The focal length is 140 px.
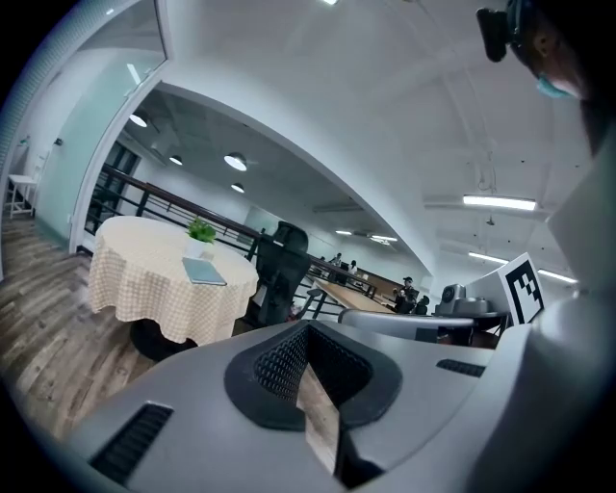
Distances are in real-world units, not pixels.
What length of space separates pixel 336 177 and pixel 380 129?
139.7 centimetres

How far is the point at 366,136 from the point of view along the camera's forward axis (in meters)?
1.982

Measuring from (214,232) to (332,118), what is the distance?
2239 mm

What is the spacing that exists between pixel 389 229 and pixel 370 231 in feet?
10.133

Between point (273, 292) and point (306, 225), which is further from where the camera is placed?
point (306, 225)

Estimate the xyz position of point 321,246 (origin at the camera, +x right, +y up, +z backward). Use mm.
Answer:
(632, 64, -6179)

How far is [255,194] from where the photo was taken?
5166mm

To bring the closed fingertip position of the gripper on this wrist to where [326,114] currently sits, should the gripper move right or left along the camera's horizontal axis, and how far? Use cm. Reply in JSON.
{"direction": "right", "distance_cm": 27.5}

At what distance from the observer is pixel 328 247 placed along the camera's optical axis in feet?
20.657

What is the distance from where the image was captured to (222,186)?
5017 mm

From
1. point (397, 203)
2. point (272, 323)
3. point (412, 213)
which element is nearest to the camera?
point (272, 323)

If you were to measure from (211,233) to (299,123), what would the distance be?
1764mm

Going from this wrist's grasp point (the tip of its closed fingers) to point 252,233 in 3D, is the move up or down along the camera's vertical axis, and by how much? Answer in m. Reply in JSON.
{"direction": "up", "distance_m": 0.211}

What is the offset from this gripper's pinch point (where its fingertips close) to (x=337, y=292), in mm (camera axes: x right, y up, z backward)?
(362, -496, -1610)

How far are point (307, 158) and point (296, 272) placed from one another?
1.529 meters

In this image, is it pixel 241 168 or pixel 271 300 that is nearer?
pixel 271 300

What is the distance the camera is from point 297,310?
1247 mm

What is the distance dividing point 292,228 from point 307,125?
156.9 cm

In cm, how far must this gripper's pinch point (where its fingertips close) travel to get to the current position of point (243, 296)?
72.2

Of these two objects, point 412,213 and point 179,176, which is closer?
point 412,213

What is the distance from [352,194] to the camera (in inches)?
85.13

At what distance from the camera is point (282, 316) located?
105.1 centimetres

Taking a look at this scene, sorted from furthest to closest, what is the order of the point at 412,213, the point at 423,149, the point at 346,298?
the point at 412,213, the point at 423,149, the point at 346,298

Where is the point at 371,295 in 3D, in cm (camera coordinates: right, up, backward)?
(134.1, -100.2, -283.3)

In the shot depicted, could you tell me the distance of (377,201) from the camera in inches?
91.76

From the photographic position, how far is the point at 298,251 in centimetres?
98.3

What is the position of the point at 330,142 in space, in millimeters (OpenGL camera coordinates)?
(329, 1486, -1769)
